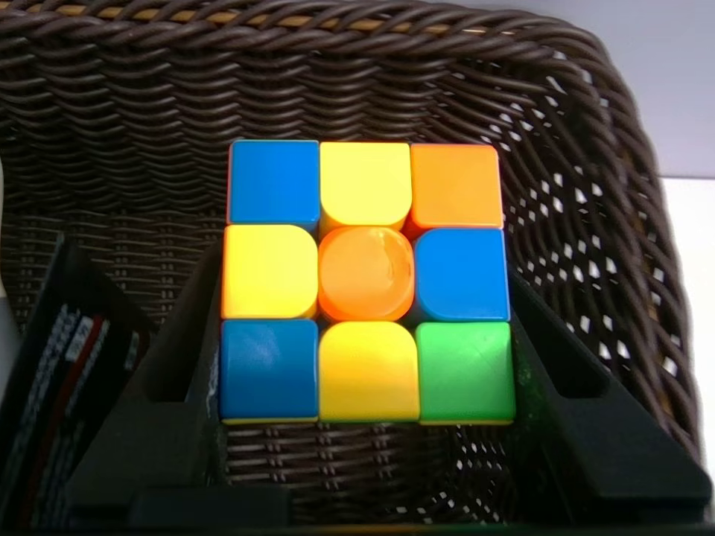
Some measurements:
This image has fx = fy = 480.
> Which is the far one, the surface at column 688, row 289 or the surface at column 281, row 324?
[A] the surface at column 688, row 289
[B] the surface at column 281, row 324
A
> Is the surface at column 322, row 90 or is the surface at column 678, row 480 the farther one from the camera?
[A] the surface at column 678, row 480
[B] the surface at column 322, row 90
B
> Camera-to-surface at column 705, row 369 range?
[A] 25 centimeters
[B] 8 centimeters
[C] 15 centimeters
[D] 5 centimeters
A
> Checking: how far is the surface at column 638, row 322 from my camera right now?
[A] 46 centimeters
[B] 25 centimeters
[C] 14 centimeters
C
